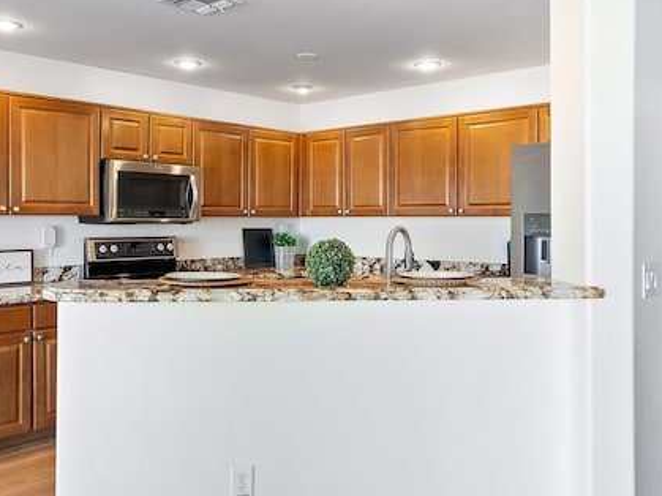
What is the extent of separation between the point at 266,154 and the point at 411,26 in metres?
2.20

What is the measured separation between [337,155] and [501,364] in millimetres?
3414

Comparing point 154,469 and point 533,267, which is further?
point 533,267

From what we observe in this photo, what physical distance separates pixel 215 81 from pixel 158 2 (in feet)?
5.97

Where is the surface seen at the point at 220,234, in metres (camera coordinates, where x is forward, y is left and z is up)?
(5.57, 0.91, 0.11)

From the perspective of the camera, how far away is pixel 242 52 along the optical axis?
165 inches

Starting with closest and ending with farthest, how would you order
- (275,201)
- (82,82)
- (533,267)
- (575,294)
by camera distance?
(575,294)
(533,267)
(82,82)
(275,201)

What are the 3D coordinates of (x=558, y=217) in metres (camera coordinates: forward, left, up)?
(2.50, -0.82, 0.11)

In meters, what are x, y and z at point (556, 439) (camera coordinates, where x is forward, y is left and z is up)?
(2.45, -0.80, -0.68)

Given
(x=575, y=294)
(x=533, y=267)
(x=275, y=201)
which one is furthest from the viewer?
(x=275, y=201)

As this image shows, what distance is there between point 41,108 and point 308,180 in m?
2.34

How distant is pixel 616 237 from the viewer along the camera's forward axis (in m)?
2.33

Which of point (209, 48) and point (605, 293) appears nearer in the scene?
point (605, 293)

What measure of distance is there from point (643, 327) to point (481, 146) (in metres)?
2.54

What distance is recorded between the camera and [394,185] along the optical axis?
5256mm

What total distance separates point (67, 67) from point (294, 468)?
128 inches

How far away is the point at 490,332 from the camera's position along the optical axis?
2447 mm

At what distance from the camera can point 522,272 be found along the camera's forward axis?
389 cm

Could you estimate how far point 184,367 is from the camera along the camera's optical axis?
2.39m

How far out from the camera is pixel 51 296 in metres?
2.27

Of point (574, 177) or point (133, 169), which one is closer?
point (574, 177)

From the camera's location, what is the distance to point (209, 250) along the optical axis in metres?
5.49

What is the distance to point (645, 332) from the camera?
8.06 ft
